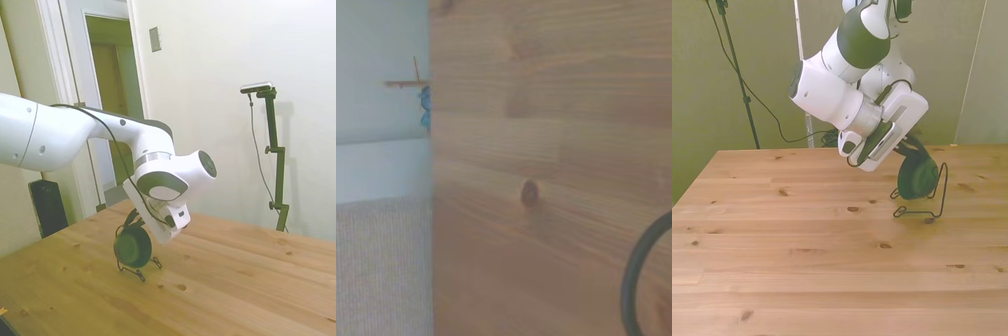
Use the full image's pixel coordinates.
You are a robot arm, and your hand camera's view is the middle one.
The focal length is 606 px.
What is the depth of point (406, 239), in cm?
62.8
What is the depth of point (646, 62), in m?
0.363
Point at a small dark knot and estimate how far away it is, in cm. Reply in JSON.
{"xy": [528, 193], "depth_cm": 47.1}
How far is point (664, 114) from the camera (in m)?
0.352
